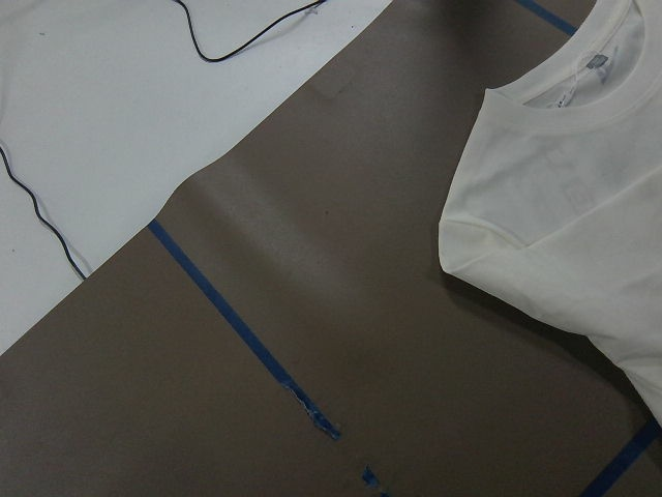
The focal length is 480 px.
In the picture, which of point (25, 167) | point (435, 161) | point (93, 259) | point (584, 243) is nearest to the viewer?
point (584, 243)

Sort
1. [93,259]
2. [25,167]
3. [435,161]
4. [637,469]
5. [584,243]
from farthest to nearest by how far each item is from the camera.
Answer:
[25,167] → [93,259] → [435,161] → [584,243] → [637,469]

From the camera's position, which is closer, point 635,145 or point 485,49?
point 635,145

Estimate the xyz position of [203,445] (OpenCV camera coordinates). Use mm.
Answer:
(-101, 153, 379)

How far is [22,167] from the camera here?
2.073ft

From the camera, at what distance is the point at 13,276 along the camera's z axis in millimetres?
580

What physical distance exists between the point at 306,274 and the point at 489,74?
0.25 metres

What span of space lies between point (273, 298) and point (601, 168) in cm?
29.1

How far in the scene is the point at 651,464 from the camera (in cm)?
32.4

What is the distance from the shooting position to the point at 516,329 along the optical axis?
366 mm

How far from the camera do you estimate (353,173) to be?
1.409 feet

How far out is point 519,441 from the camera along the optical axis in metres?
0.34

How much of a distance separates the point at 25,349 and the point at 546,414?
439 millimetres

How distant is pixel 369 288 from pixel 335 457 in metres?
0.13

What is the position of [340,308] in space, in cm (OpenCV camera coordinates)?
(0.8, 4.6, 39.4)

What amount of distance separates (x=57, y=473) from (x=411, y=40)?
0.49 m

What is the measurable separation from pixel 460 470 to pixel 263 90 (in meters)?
0.48

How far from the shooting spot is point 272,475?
36.3cm

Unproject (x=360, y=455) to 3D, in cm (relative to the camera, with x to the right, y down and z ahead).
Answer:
(2.1, 15.1, 35.7)

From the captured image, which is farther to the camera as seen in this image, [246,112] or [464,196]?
[246,112]

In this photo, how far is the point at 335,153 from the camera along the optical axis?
1.439 ft

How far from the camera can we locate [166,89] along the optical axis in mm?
631

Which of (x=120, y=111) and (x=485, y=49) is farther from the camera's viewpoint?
(x=120, y=111)
